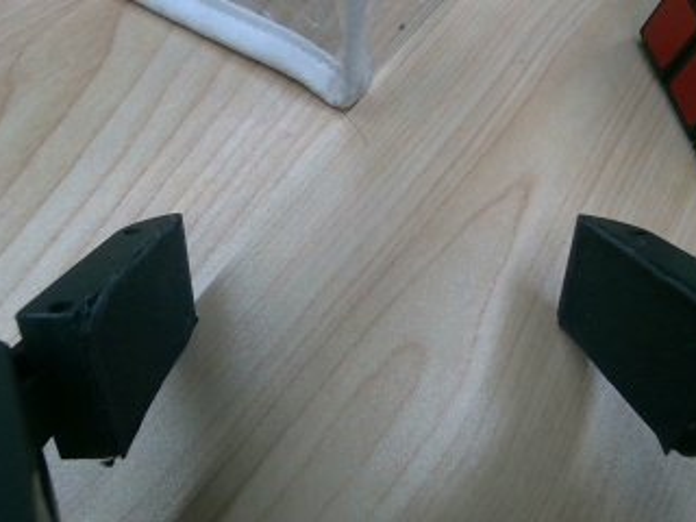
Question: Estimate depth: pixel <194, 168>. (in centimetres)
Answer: Estimated at 11.5 centimetres.

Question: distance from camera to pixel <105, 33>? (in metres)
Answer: Estimated at 0.133 metres.

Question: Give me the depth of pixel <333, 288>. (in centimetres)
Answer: I'd say 10.3 centimetres.

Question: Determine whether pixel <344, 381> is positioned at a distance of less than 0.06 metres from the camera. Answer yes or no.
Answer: No

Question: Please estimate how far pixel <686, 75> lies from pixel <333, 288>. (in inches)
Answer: Somewhere around 4.1 inches.

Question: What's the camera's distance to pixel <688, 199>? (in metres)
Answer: Roughly 0.114 metres.

